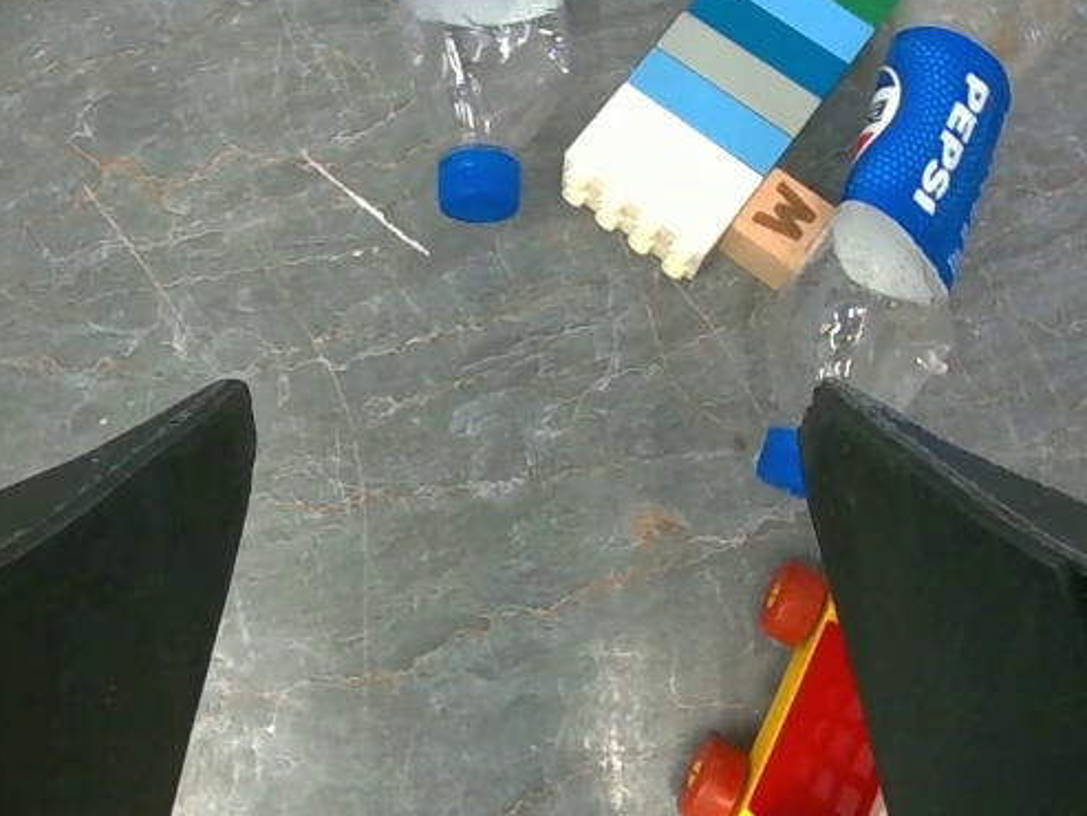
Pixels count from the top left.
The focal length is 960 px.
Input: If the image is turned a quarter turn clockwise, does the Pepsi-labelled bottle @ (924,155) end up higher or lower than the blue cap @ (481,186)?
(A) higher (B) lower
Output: B
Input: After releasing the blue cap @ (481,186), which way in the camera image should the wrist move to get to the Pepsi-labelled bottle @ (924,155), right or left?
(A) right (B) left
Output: A
